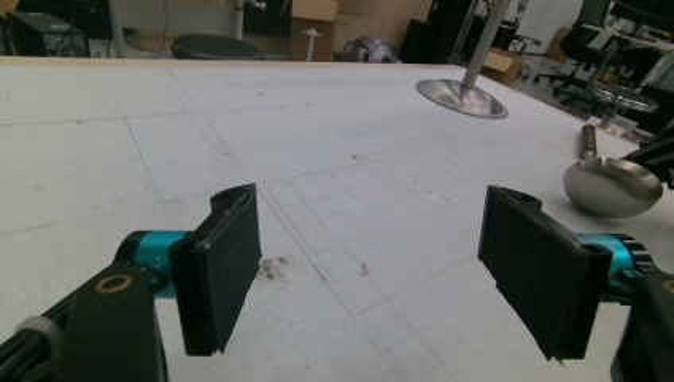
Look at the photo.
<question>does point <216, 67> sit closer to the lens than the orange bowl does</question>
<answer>not in view</answer>
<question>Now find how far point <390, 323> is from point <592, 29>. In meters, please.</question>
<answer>4.146 metres</answer>
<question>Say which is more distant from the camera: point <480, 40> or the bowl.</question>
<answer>point <480, 40></answer>
